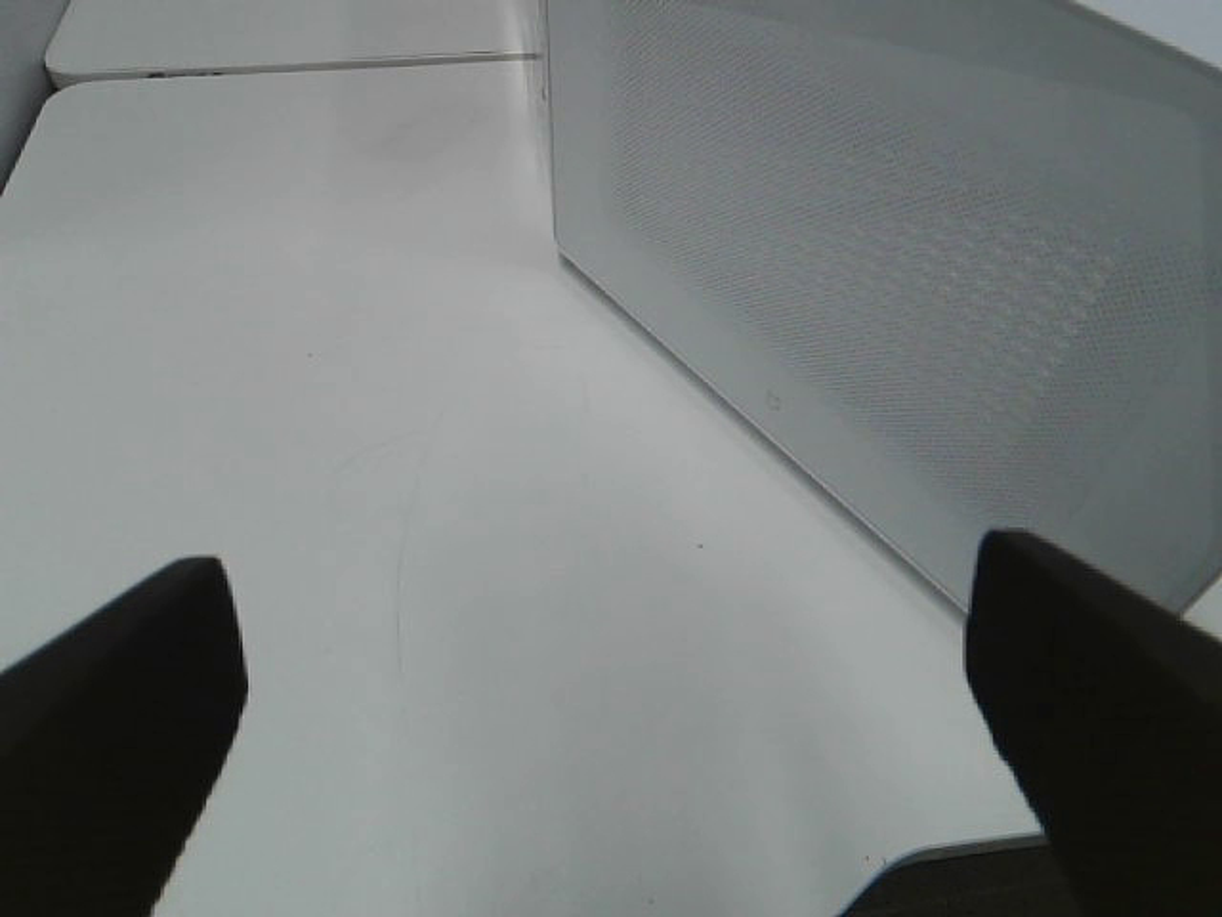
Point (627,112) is 5.1 inches above the table.
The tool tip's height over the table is 10.0 inches.
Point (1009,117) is 8.3 inches above the table.
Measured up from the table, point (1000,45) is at 9.0 inches.
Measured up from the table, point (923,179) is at 7.0 inches.
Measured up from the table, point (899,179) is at 6.9 inches.
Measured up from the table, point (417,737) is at 0.0 inches.
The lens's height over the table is 14.4 inches.
